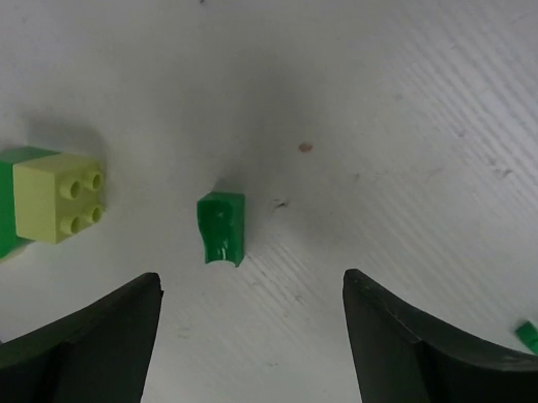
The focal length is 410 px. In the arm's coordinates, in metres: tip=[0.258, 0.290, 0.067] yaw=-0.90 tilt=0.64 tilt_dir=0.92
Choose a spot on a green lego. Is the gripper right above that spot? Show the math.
Green lego: at (220, 211)
Going straight down, the gripper lands at: (270, 247)
Error right in the picture ≈ -0.017 m
Error up in the picture ≈ 0.020 m
Picture right, in the arm's axes = (cos(yaw), sin(yaw)) = (cos(-0.90), sin(-0.90)) = (0.622, -0.783)
Picture up, in the arm's axes = (-sin(yaw), cos(yaw)) = (0.783, 0.622)
Move = error right × picture right + error up × picture up = -0.017 × (0.622, -0.783) + 0.020 × (0.783, 0.622) = (0.005, 0.026) m
Target = tip + move = (0.258, 0.290) + (0.005, 0.026) = (0.263, 0.316) m
Distance to move = √(0.005² + 0.026²) = 0.026 m
Lined up (within 0.02 m)? 0.026 ≥ 0.02, so no
